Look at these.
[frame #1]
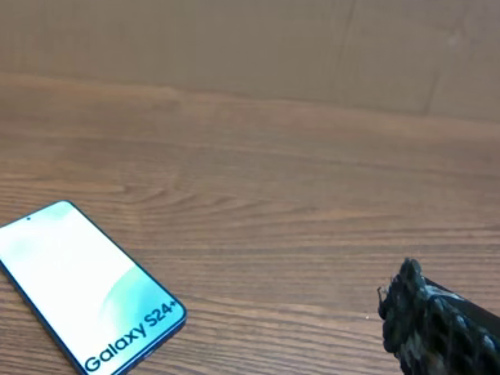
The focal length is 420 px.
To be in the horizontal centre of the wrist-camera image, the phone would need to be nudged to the right.
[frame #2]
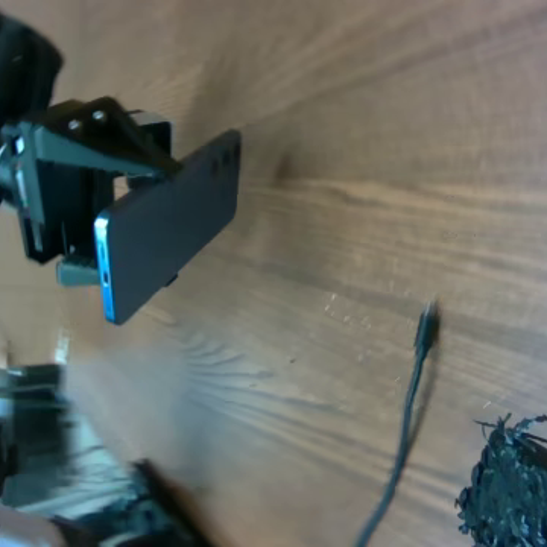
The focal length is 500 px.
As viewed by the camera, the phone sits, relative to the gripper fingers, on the left.
